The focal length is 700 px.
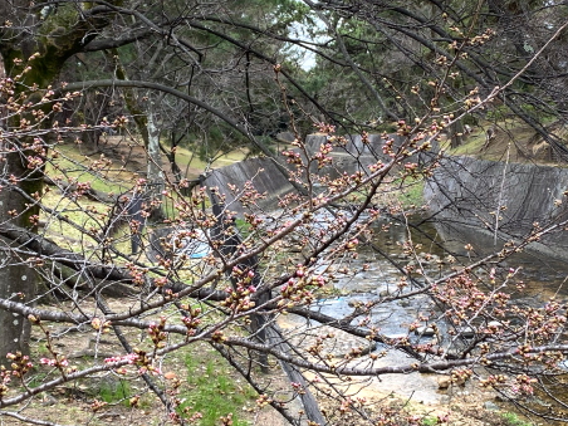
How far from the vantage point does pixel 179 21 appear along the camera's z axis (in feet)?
17.5

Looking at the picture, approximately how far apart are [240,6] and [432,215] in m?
8.10

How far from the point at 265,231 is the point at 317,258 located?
35.2 inches

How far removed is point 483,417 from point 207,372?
10.9 feet

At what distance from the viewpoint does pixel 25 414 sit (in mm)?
5382

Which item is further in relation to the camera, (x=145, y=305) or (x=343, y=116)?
(x=343, y=116)

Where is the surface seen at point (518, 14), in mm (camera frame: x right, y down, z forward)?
(1921, -1627, 5674)

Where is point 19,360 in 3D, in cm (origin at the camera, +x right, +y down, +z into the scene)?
(-67, 37, 182)

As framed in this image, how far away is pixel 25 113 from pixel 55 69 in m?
0.51

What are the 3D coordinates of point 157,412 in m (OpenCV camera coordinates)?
(-1.08, 1.70, 6.08)

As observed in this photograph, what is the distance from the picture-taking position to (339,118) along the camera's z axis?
19.8 feet

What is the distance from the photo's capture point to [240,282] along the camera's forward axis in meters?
2.24

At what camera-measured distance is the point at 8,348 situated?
6.11 meters

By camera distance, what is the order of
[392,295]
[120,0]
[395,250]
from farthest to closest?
[395,250], [120,0], [392,295]

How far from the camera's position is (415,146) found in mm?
2056

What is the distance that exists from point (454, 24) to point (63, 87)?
9.72 ft

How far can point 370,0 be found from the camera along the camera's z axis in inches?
200

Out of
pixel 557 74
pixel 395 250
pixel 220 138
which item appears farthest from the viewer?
pixel 220 138

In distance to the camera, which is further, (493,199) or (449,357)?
(493,199)

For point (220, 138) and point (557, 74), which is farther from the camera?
point (220, 138)

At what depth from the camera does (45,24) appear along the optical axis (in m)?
5.79

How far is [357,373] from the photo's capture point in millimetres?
2372

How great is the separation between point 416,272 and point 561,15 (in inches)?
142
